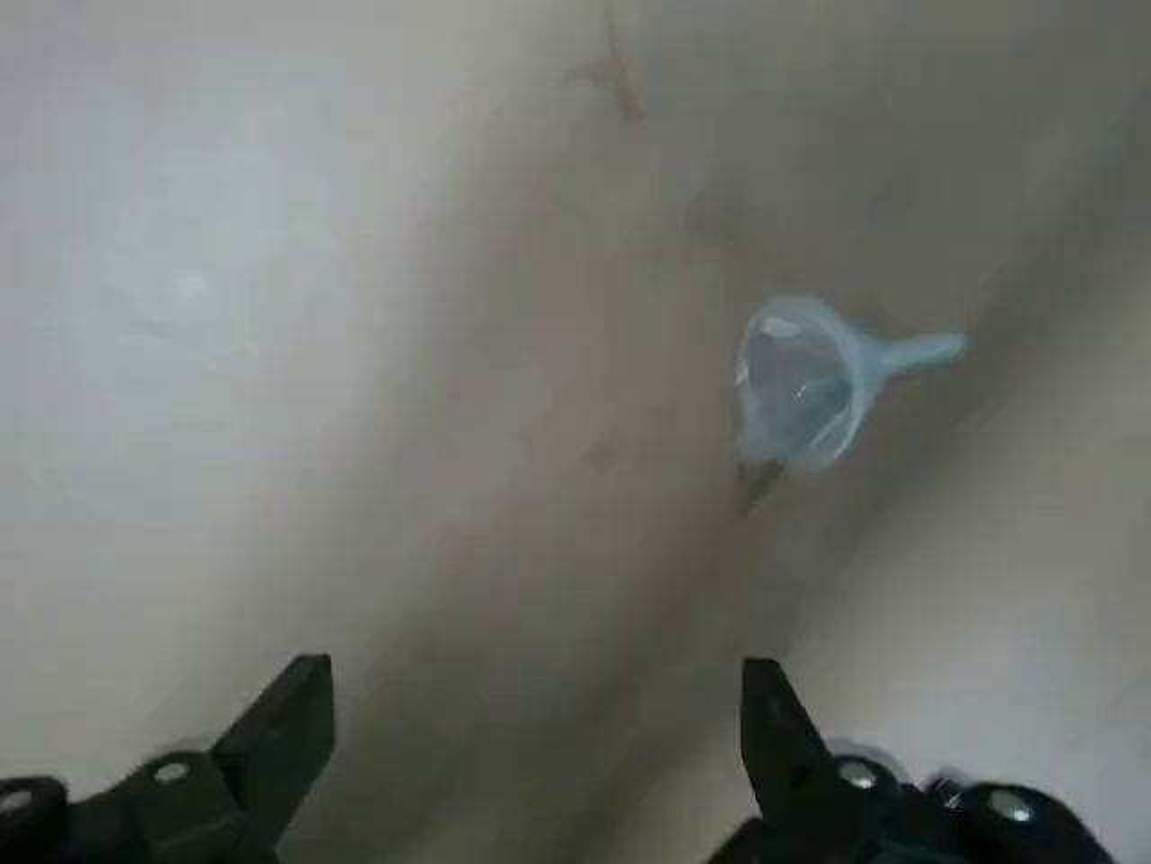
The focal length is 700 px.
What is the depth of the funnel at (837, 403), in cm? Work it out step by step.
Real span ≈ 8.6 cm
Edges: (822, 466), (855, 330)
Span in pixels = √((855 − 822)² + (466 − 330)²) = 140 px
Depth = focal length × real span / span in pixels = 700 × 8.6 / 140 = 43.0 cm
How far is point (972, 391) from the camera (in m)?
0.43
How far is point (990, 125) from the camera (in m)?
0.37
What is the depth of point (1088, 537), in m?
0.49
